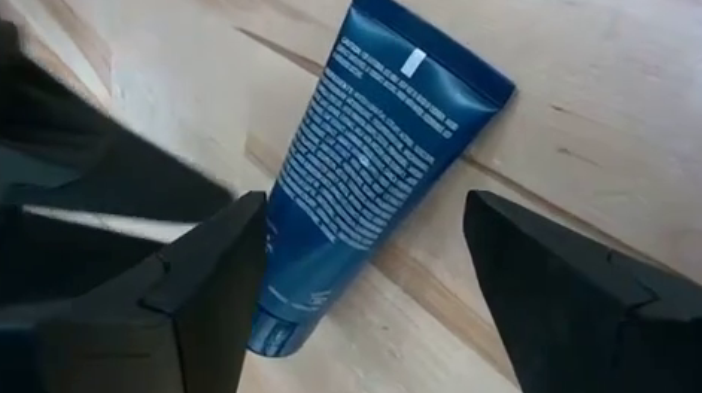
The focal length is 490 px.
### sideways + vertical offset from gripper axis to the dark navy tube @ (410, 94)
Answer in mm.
7 millimeters to the right / 26 millimeters up

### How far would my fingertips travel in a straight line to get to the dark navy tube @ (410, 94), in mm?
28 millimeters

